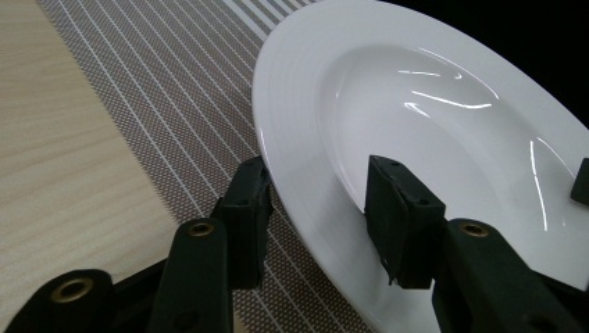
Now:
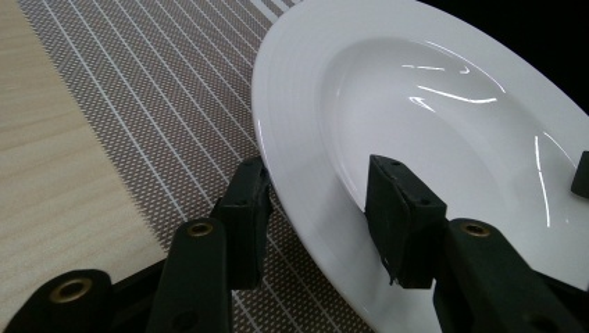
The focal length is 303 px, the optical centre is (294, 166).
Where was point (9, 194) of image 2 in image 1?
[66, 189]
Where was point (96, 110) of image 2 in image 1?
[126, 124]
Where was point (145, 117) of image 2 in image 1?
[165, 129]
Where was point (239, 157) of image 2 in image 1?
[241, 162]
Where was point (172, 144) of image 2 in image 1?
[187, 152]
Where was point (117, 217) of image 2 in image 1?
[147, 208]
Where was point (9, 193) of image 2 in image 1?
[66, 188]
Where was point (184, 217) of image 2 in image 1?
[198, 209]
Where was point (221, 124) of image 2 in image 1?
[226, 135]
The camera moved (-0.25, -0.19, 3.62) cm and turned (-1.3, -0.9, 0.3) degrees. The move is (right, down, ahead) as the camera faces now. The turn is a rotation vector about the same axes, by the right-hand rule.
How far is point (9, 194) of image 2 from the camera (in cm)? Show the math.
Same point in image 1: (66, 189)
Lens distortion: small
Corrected for the turn = (66, 189) rotated by (1.3, 0.9, -0.3) degrees = (74, 183)
Parallax in x = 74 - 9 = 65 px
Pixels from centre = 74 - 294 = -220 px
Depth = (focal length × move right - pixels from centre × move ahead) / parallax = (303 × (-0.25) - (-220) × 3.62) / 65 = (-75.75 - (-796.4)) / 65 = 720.65 / 65 = 11.1 cm
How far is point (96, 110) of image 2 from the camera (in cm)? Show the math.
Same point in image 1: (126, 124)
Lens distortion: small
Corrected for the turn = (126, 124) rotated by (1.3, 0.9, -0.3) degrees = (131, 118)
Parallax in x = 131 - 96 = 35 px
Pixels from centre = 131 - 294 = -163 px
Depth = (focal length × move right - pixels from centre × move ahead) / parallax = (303 × (-0.25) - (-163) × 3.62) / 35 = (-75.75 - (-590.06)) / 35 = 514.31 / 35 = 14.7 cm
